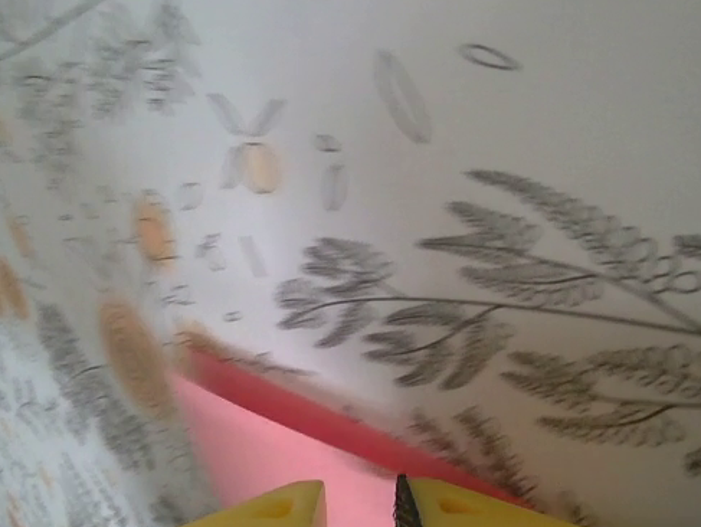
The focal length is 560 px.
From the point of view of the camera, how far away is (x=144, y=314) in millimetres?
156

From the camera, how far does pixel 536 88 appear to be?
0.064 m

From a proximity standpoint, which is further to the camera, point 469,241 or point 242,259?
point 242,259

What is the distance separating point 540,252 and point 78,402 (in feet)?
0.707

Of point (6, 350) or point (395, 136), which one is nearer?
point (395, 136)

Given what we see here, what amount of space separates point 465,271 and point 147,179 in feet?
0.278

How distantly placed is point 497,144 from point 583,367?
0.030m

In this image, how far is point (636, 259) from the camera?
0.062 meters

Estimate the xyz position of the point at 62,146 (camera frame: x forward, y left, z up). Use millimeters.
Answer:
(157, 80, 32)

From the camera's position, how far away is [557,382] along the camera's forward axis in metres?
0.074

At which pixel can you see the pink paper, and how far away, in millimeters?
(268, 434), 129 millimeters

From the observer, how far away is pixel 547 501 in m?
0.081

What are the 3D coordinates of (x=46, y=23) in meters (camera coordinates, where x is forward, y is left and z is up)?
(0.141, 0.075, 0.059)

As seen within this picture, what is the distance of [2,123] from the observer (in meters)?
0.184

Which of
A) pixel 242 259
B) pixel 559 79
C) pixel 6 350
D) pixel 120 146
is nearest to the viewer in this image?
pixel 559 79

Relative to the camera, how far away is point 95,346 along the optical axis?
0.192m

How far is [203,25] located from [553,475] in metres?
0.093

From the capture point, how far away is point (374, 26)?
7.7 cm
